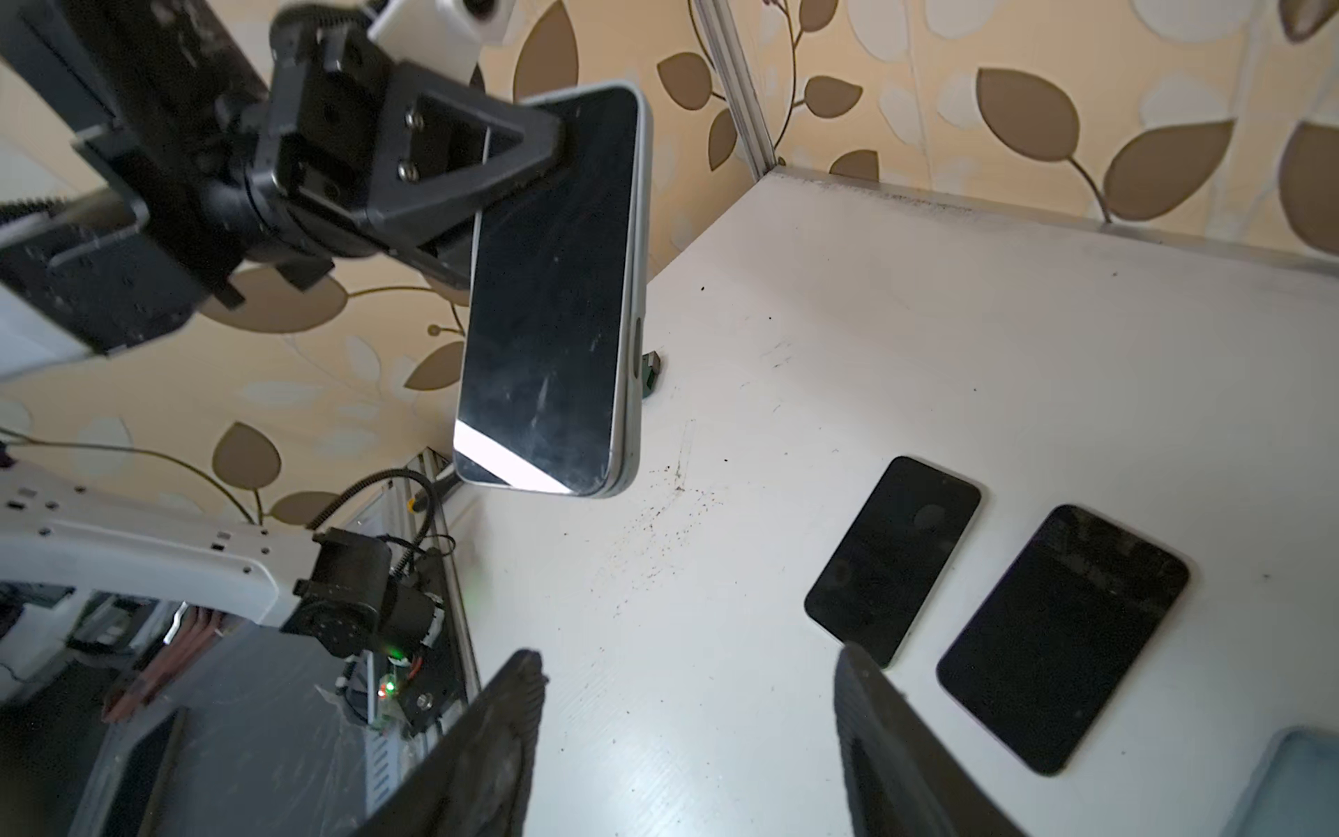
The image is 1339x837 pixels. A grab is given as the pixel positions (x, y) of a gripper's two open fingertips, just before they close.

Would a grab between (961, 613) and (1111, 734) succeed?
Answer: Yes

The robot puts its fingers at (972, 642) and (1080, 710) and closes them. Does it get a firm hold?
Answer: No

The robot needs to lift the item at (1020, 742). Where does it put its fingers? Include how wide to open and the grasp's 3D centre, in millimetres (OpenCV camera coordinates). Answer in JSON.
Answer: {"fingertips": [[982, 578], [1149, 690]], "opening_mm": 90, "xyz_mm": [228, 128, 289]}

